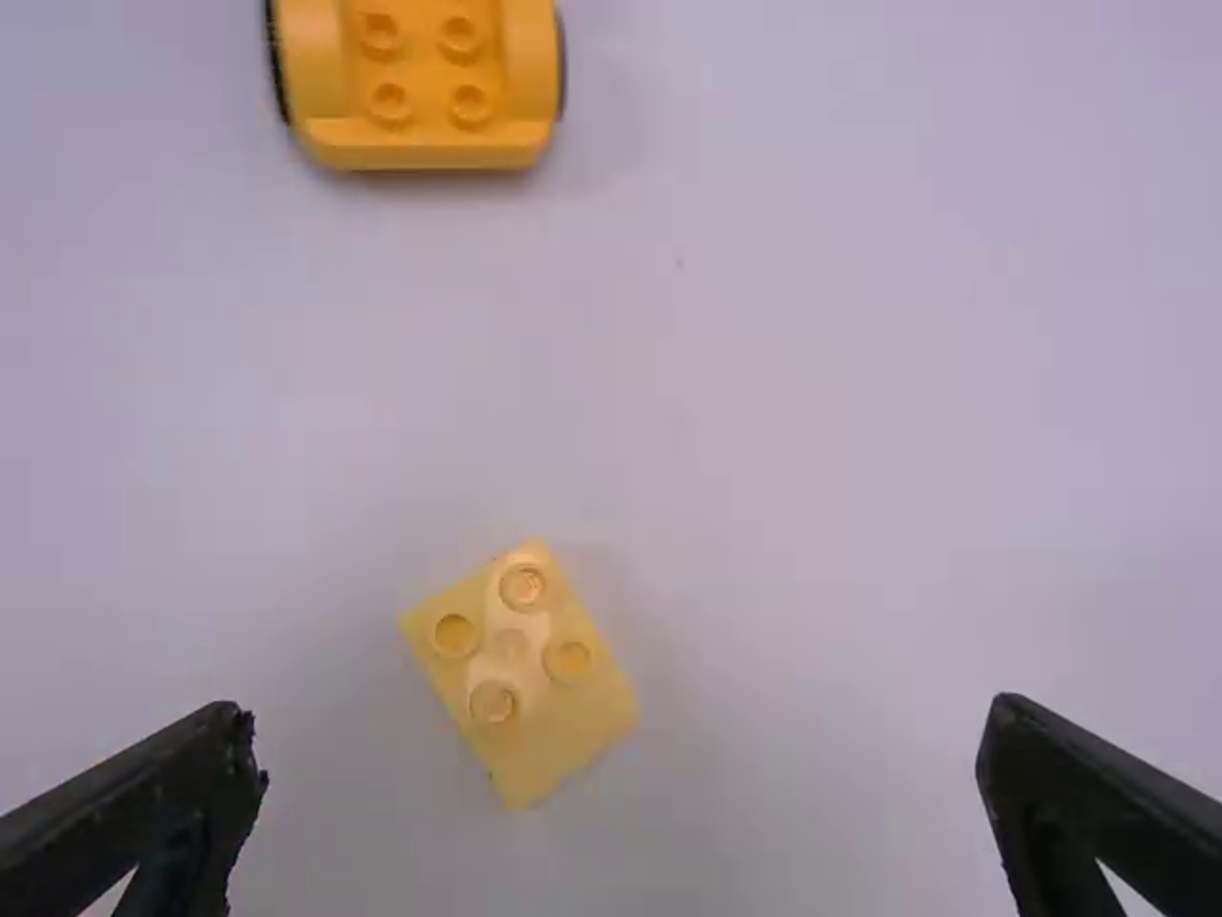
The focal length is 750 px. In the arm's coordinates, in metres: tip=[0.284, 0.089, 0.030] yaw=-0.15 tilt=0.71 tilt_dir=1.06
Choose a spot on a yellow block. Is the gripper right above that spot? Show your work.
Yellow block: pixel (520, 669)
Spot straight below the gripper: (544, 704)
Offset right in the picture ~ -0.005 m
Offset up in the picture ~ 0.006 m
Picture right, in the arm's axes = (cos(yaw), sin(yaw)) = (cos(-0.15), sin(-0.15)) = (0.989, -0.149)
Picture up, in the arm's axes = (-sin(yaw), cos(yaw)) = (0.149, 0.989)
Move = offset right * picture right + offset up * picture up = -0.005 * (0.989, -0.149) + 0.006 * (0.149, 0.989) = (-0.004, 0.007) m
New position = tip + move = (0.284, 0.089) + (-0.004, 0.007) = (0.280, 0.096) m
Distance to move = sqrt((-0.004)**2 + 0.007**2) = 0.008 m
Lined up (within 0.02 m)? 0.008 < 0.02, so yes
